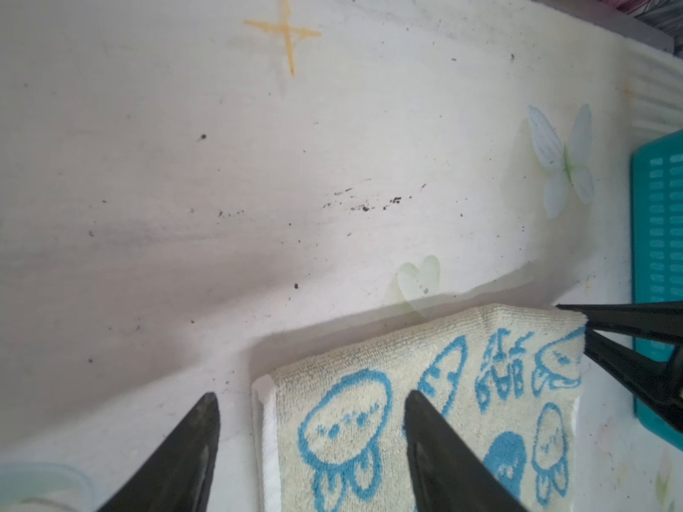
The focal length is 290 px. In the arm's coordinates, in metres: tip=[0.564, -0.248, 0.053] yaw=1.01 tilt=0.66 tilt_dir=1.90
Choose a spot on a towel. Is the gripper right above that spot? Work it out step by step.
Towel: pixel (490, 361)
Going straight down, the gripper lands at: (284, 383)
Gap right in the image ≈ 0.141 m
Gap up in the image ≈ -0.015 m, after correcting for the viewing angle (in raw pixels, the point is above the landing spot)
Image right, in the arm's axes = (cos(yaw), sin(yaw)) = (cos(1.01), sin(1.01)) = (0.532, 0.847)
Image up, in the arm's axes = (-sin(yaw), cos(yaw)) = (-0.847, 0.532)
Move = gap right * image right + gap up * image up = 0.141 * (0.532, 0.847) + (-0.015) * (-0.847, 0.532) = (0.088, 0.111) m
Goal = tip + move = (0.564, -0.248) + (0.088, 0.111) = (0.652, -0.137) m
Length of the move = sqrt(0.088^2 + 0.111^2) = 0.142 m
Lined up (within 0.02 m)? 0.142 >= 0.02, so no
